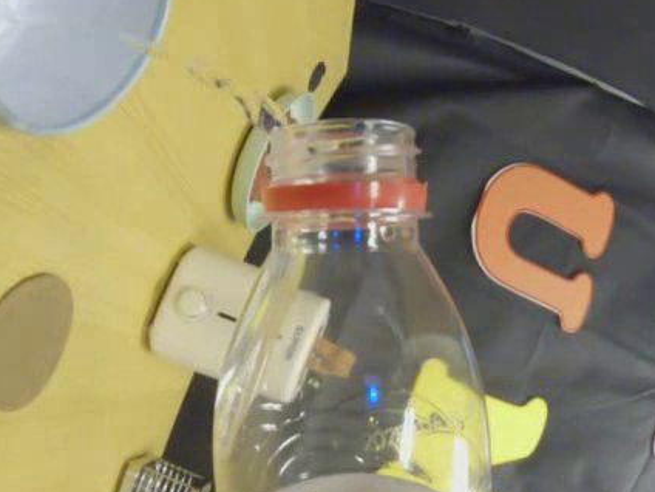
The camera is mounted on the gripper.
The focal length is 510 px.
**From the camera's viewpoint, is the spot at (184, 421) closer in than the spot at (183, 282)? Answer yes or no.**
No

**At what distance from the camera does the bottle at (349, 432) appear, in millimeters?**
81

